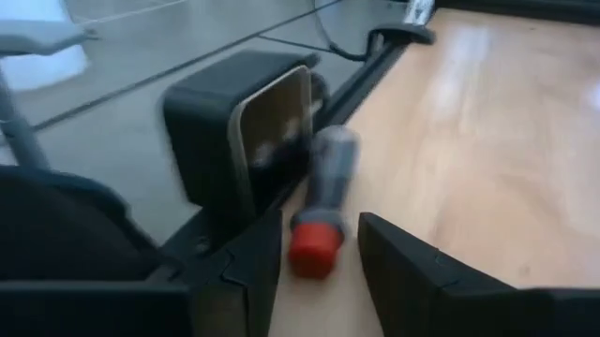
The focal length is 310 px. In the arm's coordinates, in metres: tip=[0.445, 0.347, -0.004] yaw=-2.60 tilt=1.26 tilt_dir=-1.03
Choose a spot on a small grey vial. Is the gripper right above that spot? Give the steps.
Small grey vial: pixel (322, 187)
Spot straight below the gripper: (327, 222)
Error right in the picture ~ -0.001 m
Error up in the picture ~ 0.008 m
Picture right, in the arm's axes = (cos(yaw), sin(yaw)) = (cos(-2.60), sin(-2.60)) = (-0.857, -0.516)
Picture up, in the arm's axes = (-sin(yaw), cos(yaw)) = (0.516, -0.857)
Move = error right * picture right + error up * picture up = -0.001 * (-0.857, -0.516) + 0.008 * (0.516, -0.857) = (0.005, -0.006) m
Goal = tip + move = (0.445, 0.347) + (0.005, -0.006) = (0.450, 0.341) m
Distance to move = sqrt(0.005**2 + (-0.006)**2) = 0.008 m
Lined up (within 0.02 m)? 0.008 < 0.02, so yes
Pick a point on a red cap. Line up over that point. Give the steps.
Red cap: pixel (312, 248)
Spot straight below the gripper: (327, 222)
Error right in the picture ~ -0.006 m
Error up in the picture ~ -0.017 m
Picture right, in the arm's axes = (cos(yaw), sin(yaw)) = (cos(-2.60), sin(-2.60)) = (-0.857, -0.516)
Picture up, in the arm's axes = (-sin(yaw), cos(yaw)) = (0.516, -0.857)
Move = error right * picture right + error up * picture up = -0.006 * (-0.857, -0.516) + (-0.017) * (0.516, -0.857) = (-0.004, 0.018) m
Goal = tip + move = (0.445, 0.347) + (-0.004, 0.018) = (0.441, 0.365) m
Distance to move = sqrt((-0.004)**2 + 0.018**2) = 0.018 m
Already lined up (within 0.02 m)? 0.018 < 0.02, so yes
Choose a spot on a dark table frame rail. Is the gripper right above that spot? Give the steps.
Dark table frame rail: pixel (376, 56)
Spot straight below the gripper: (327, 222)
Error right in the picture ~ 0.057 m
Error up in the picture ~ 0.191 m
Picture right, in the arm's axes = (cos(yaw), sin(yaw)) = (cos(-2.60), sin(-2.60)) = (-0.857, -0.516)
Picture up, in the arm's axes = (-sin(yaw), cos(yaw)) = (0.516, -0.857)
Move = error right * picture right + error up * picture up = 0.057 * (-0.857, -0.516) + 0.191 * (0.516, -0.857) = (0.050, -0.193) m
Goal = tip + move = (0.445, 0.347) + (0.050, -0.193) = (0.495, 0.154) m
Distance to move = sqrt(0.050**2 + (-0.193)**2) = 0.199 m
Lined up (within 0.02 m)? 0.199 >= 0.02, so no
